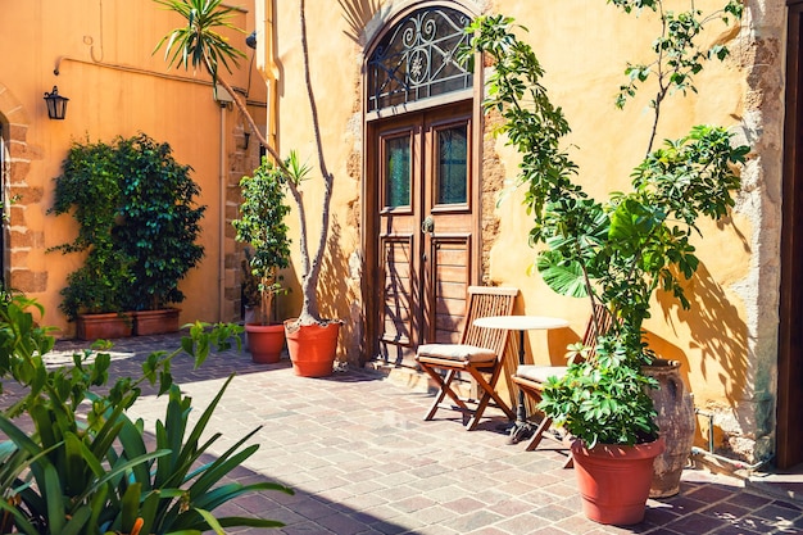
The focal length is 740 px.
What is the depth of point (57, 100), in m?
8.383
